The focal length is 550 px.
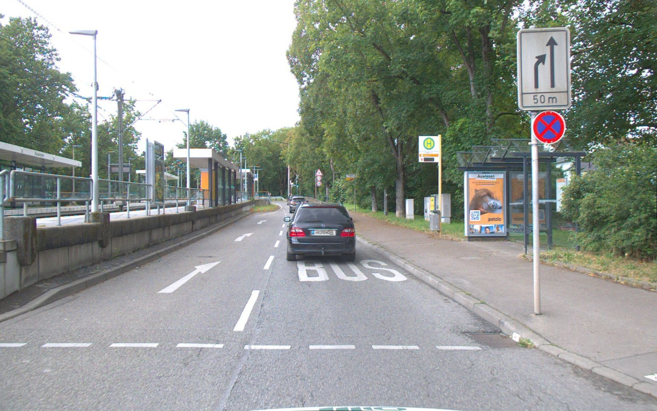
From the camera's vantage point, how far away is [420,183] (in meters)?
43.1

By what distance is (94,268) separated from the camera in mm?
11090

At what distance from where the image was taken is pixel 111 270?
11.0m

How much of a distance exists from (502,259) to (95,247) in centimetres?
916

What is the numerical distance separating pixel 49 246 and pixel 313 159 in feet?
227

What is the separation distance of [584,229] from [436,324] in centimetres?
752

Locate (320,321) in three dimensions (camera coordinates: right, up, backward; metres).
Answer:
(-0.18, -1.49, -7.25)

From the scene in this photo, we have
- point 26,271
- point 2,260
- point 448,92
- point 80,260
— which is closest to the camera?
point 2,260

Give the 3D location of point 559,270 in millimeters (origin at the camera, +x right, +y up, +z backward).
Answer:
(4493, -1286, -10996)

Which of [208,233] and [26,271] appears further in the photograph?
[208,233]

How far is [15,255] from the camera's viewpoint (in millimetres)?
8285

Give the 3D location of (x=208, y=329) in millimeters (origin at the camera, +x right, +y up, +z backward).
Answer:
(-1496, -1451, -6612)

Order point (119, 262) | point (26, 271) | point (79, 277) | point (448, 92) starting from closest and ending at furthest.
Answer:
point (26, 271) → point (79, 277) → point (119, 262) → point (448, 92)

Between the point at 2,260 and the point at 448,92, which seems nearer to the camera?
the point at 2,260

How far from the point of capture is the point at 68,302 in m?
8.52

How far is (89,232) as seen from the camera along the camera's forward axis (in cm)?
1094

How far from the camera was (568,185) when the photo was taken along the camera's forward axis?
42.6 ft

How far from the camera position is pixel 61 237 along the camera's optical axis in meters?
9.63

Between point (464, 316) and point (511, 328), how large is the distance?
980 millimetres

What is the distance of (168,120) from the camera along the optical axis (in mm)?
31804

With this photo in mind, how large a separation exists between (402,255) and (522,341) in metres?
8.20

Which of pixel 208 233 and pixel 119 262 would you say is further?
pixel 208 233

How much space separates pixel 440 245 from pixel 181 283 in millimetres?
9075
